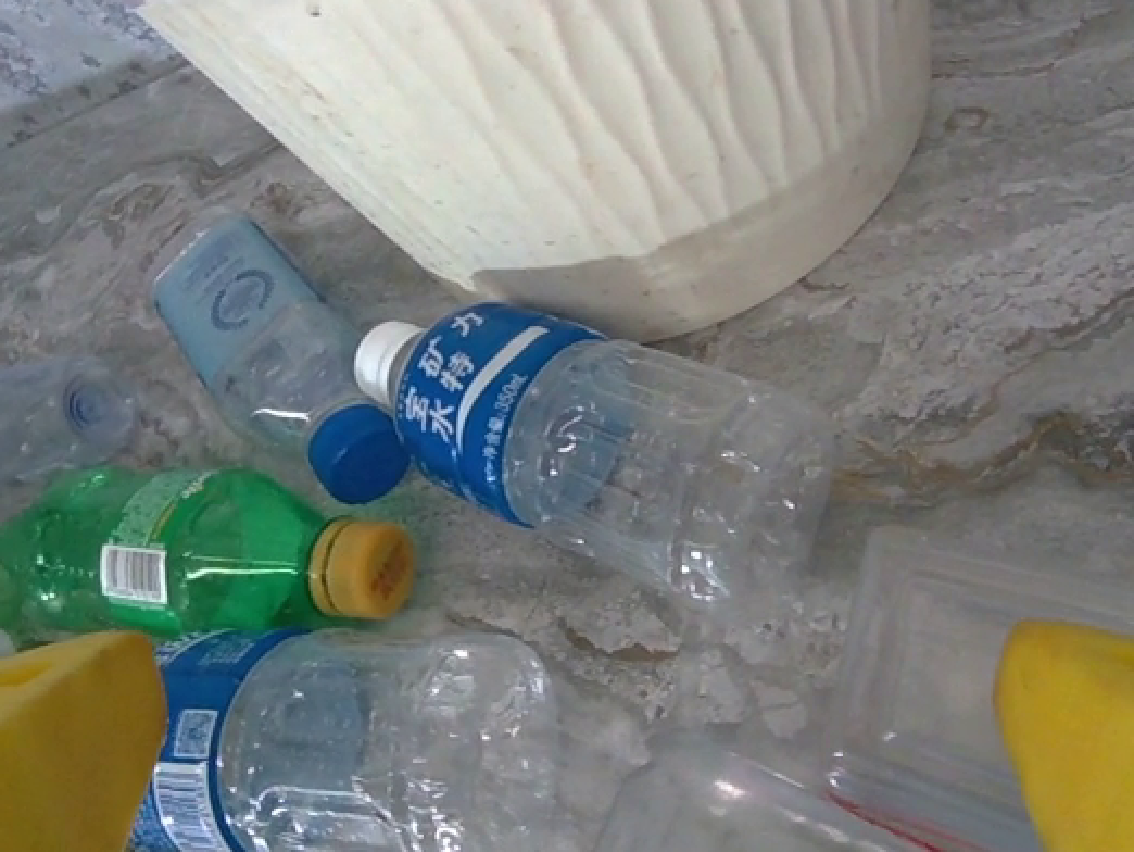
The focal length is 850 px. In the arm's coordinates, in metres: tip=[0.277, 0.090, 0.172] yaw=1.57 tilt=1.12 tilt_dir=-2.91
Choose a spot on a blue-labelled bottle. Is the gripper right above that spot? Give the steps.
Blue-labelled bottle: at (663, 466)
Spot straight below the gripper: (847, 821)
Error right in the picture ~ -0.019 m
Error up in the picture ~ 0.072 m
Picture right, in the arm's axes = (cos(yaw), sin(yaw)) = (cos(1.57), sin(1.57)) = (0.001, 1.000)
Picture up, in the arm's axes = (-sin(yaw), cos(yaw)) = (-1.000, 0.001)
Move = error right * picture right + error up * picture up = -0.019 * (0.001, 1.000) + 0.072 * (-1.000, 0.001) = (-0.072, -0.019) m
Goal = tip + move = (0.277, 0.090) + (-0.072, -0.019) = (0.205, 0.071) m
Length of the move = sqrt((-0.072)**2 + (-0.019)**2) = 0.074 m
Lined up (within 0.02 m)? 0.074 >= 0.02, so no
